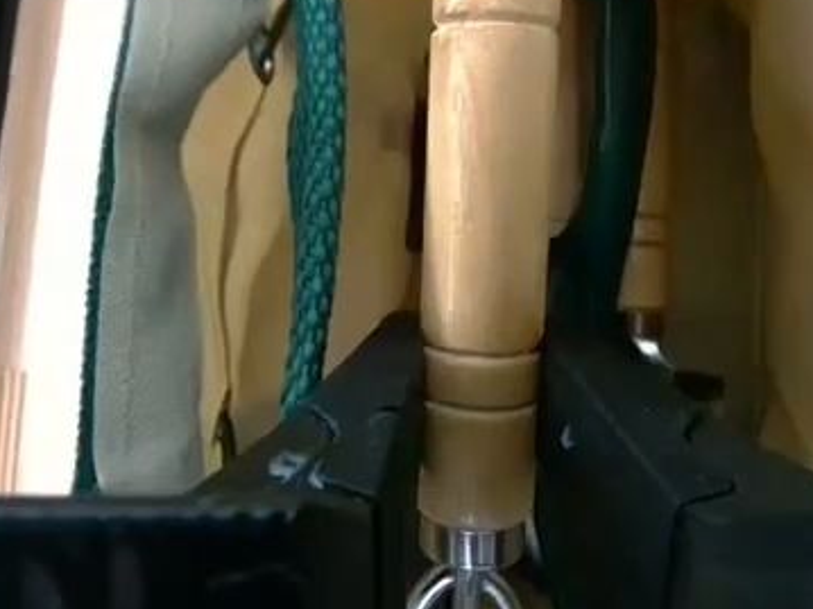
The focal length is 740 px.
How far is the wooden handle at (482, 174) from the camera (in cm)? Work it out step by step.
Actual size ≈ 1.6 cm
Opposite edges: (428, 172), (550, 177)
Size in the image = √((550 − 428)² + (177 − 172)²) = 122 px
Distance = focal length × actual size / size in the image = 740 × 1.6 / 122 = 9.7 cm
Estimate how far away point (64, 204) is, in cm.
28.6
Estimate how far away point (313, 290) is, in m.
0.104
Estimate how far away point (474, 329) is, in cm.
9.4
